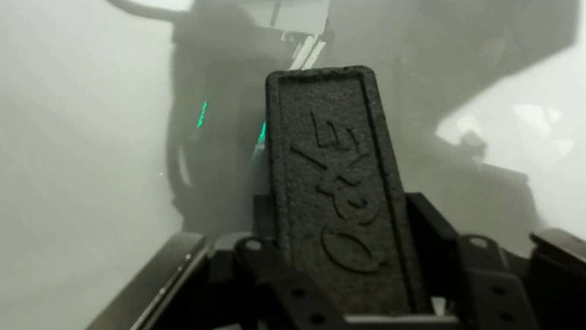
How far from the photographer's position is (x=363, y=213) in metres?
0.157

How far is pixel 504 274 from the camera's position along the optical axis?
4.19 inches

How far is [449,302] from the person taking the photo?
5.12 inches

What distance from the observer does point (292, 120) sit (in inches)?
6.93

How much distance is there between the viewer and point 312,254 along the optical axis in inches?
5.78

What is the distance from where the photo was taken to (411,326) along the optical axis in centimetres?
9.5

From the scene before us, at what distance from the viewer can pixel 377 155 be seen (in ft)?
0.560

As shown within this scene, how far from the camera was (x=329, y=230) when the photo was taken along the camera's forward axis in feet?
0.496

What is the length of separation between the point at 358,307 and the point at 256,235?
0.128 ft

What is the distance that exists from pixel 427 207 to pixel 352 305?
44mm

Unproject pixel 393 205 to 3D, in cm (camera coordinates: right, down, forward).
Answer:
(3.6, 1.5, 15.8)

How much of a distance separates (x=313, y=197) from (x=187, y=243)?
0.057 metres

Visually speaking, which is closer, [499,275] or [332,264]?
[499,275]

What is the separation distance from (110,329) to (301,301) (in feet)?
0.130

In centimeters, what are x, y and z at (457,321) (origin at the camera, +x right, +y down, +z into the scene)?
(3.6, 3.5, 9.8)

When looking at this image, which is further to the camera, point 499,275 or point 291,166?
point 291,166

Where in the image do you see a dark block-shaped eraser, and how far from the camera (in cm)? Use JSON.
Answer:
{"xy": [331, 129], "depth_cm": 17.6}
